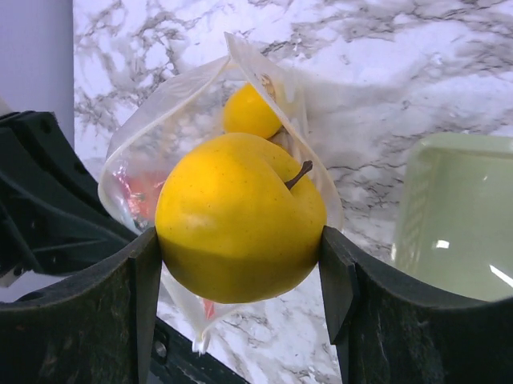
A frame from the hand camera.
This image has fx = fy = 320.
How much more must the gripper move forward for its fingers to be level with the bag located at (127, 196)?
4.6 cm or so.

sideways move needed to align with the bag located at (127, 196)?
I'd say 7.6 cm left.

